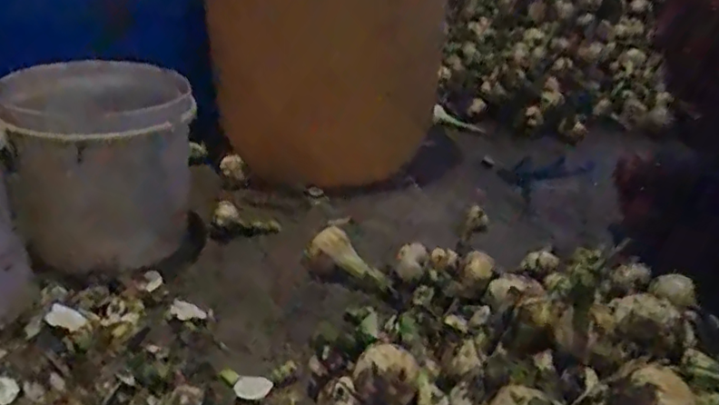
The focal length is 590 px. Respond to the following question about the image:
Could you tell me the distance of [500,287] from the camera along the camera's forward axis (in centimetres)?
64.8

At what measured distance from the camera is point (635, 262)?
715mm

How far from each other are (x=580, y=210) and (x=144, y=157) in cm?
59.9

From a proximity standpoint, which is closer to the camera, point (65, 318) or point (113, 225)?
point (65, 318)

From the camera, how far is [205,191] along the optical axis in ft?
3.667

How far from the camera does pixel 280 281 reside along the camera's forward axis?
2.860ft

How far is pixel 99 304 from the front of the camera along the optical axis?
2.385 ft

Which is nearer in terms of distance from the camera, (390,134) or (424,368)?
(424,368)

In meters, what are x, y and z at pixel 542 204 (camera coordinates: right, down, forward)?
(0.247, 0.003, 0.797)

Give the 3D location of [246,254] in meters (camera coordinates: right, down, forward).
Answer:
(-0.179, 0.083, 0.923)

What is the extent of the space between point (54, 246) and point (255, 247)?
0.289 meters

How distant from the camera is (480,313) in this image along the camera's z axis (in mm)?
688

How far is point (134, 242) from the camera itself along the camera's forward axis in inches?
32.00

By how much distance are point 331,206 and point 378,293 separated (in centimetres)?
29.0

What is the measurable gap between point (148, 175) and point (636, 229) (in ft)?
2.123

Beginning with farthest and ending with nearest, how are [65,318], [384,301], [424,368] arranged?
1. [384,301]
2. [65,318]
3. [424,368]

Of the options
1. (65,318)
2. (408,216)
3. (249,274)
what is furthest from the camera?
(408,216)

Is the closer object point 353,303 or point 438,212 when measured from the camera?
point 353,303

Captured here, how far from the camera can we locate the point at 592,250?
77.7 centimetres

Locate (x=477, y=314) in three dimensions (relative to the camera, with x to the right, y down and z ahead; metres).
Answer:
(0.139, 0.131, 0.690)

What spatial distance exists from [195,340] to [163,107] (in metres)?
0.384

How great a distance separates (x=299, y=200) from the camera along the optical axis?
1063 mm

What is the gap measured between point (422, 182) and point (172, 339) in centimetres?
46.4
